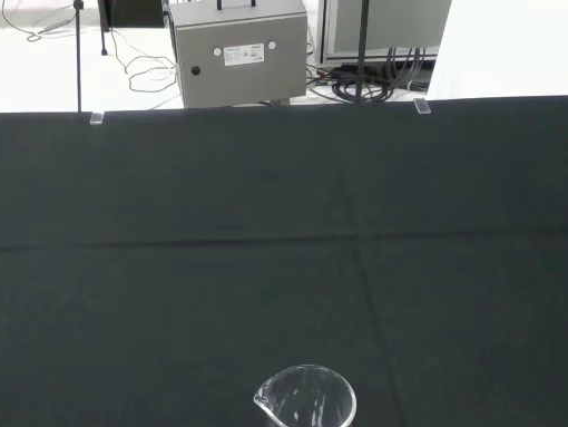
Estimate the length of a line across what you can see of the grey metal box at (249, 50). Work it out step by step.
Actual size ≈ 39.9 cm
Opposite edges: (176, 56), (305, 46)
Apparent size = sqrt((305 - 176)^2 + (56 - 46)^2) = 129 px
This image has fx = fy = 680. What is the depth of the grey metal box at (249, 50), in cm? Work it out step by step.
Distance = focal length * actual size / apparent size = 680 * 39.9 / 129 = 210.3 cm
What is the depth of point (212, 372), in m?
0.652
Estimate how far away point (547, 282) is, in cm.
74.9
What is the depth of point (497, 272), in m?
0.761
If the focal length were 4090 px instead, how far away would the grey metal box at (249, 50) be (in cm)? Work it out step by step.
Distance = focal length * actual size / apparent size = 4090 * 39.9 / 129 = 1265.0 cm
